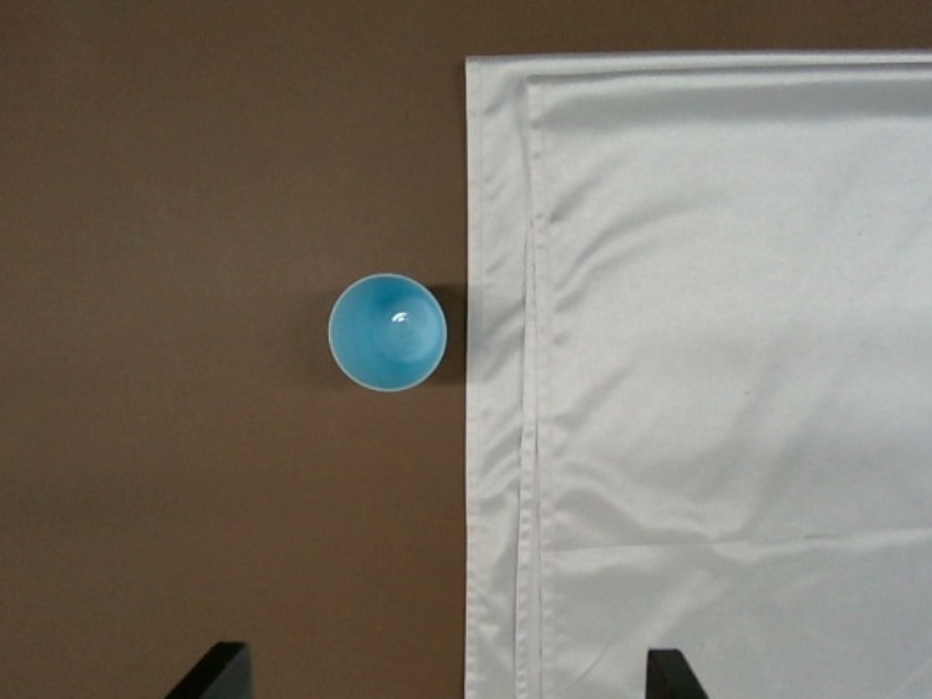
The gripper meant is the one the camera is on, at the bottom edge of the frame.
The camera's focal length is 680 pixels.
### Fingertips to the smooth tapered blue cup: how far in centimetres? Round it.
approx. 38 cm

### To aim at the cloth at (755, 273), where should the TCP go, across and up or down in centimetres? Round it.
right: 21 cm, then up: 15 cm

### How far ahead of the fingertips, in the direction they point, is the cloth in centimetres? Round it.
approx. 35 cm

